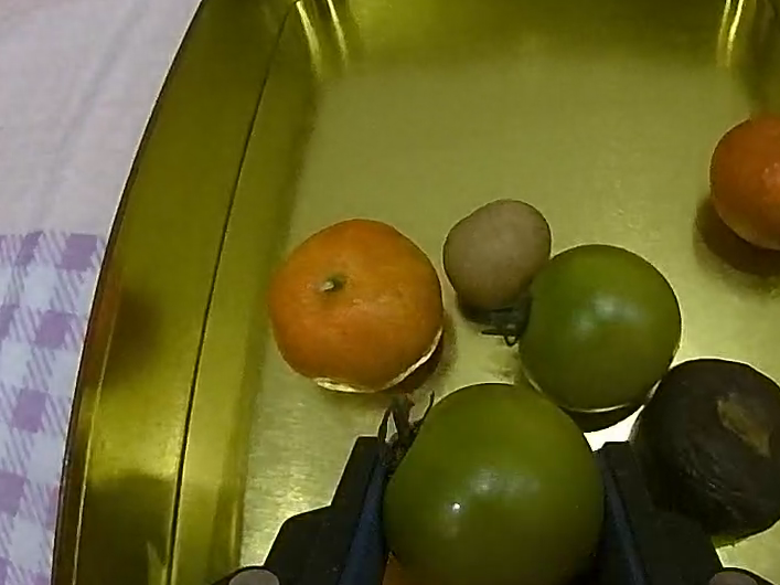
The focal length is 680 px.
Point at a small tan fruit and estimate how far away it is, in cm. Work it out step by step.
Location: (494, 253)
Edge pixels: (444, 271), (551, 244)
Size in pixels = √((551 - 444)² + (271 - 244)²) = 110 px
Physical size ≈ 2.5 cm
Depth = focal length · physical size / size in pixels = 680 · 2.5 / 110 = 15.5 cm
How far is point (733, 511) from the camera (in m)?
0.118
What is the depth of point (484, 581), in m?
0.095
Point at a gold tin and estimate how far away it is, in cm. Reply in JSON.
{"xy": [178, 306], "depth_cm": 15.6}
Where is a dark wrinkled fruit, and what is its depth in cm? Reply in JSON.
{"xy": [720, 449], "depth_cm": 12.1}
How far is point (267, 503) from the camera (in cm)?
15.0
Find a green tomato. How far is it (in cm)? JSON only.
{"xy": [492, 510], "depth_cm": 9.4}
